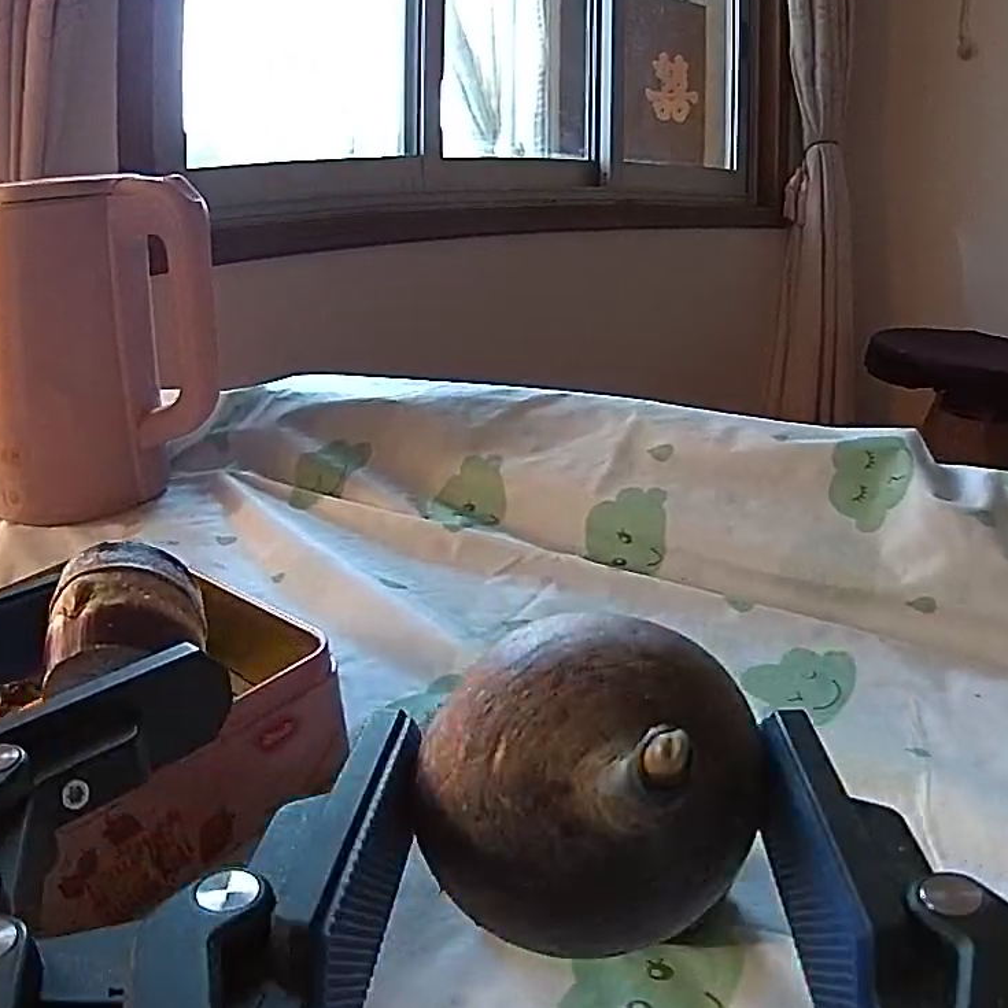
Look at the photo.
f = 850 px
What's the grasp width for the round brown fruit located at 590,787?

0.044 meters

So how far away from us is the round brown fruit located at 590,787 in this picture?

0.093 meters

